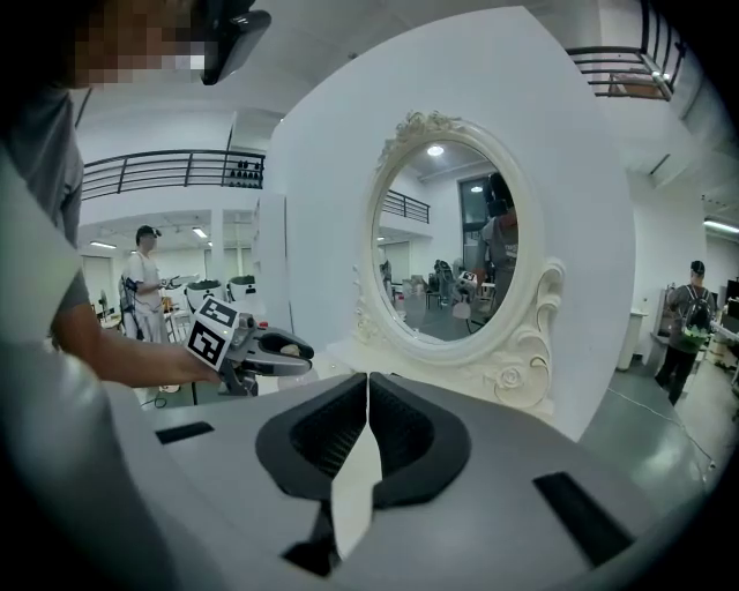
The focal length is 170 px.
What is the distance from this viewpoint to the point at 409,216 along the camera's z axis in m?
0.496

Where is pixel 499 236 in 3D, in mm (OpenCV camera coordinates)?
(274, -126, 317)

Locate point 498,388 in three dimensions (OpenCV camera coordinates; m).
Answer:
(0.281, 0.208, 0.311)

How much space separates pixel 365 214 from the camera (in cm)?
57.2

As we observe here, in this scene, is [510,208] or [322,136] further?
[322,136]

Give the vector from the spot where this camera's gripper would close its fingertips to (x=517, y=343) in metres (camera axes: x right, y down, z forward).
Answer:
(0.298, 0.044, 0.176)

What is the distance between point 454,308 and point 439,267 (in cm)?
11.8

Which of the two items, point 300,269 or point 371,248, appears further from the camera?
point 300,269

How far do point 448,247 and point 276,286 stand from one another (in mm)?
1555

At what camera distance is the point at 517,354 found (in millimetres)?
284

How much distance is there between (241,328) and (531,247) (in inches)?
20.49

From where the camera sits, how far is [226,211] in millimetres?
2603

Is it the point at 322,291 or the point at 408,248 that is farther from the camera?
the point at 322,291

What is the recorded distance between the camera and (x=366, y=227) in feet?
1.934

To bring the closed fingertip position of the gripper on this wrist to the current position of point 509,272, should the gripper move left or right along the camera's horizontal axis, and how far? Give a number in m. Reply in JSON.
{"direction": "right", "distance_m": 0.298}

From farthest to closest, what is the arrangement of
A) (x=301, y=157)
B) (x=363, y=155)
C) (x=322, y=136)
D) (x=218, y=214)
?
(x=218, y=214) > (x=301, y=157) > (x=322, y=136) > (x=363, y=155)

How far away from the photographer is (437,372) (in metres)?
0.438

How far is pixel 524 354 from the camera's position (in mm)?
273

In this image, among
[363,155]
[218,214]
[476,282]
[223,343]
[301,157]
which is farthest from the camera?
[218,214]

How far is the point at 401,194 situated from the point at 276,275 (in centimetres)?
142.2

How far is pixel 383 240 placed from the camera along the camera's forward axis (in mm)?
587

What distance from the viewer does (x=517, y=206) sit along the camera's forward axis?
254 mm

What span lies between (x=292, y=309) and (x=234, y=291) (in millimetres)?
1548

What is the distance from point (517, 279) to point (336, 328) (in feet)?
2.649

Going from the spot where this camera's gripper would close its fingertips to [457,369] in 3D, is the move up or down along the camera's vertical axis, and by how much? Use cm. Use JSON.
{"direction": "down", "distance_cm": 13.6}

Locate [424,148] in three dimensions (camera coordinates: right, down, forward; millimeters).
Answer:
(146, -404, 390)

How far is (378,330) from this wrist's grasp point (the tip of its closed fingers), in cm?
50.9
